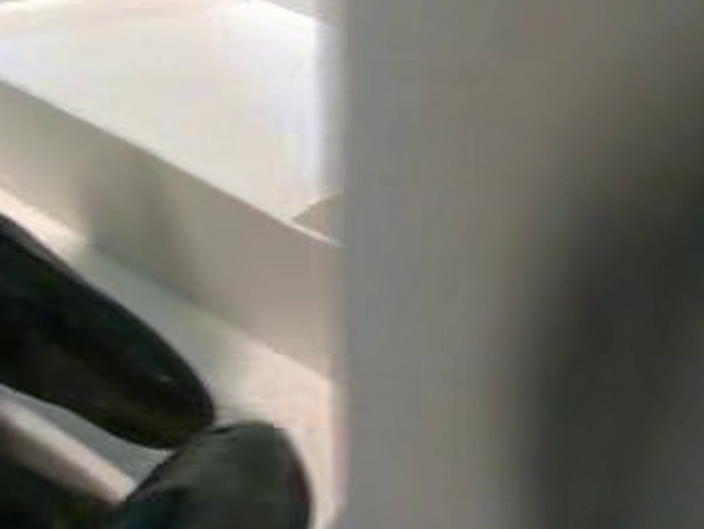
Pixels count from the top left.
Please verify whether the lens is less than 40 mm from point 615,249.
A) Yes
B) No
B
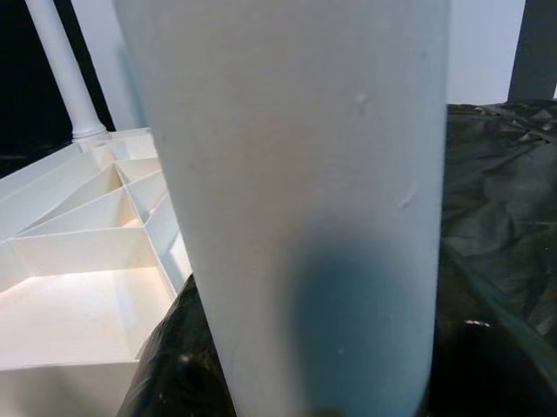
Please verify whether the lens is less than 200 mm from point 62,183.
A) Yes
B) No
B
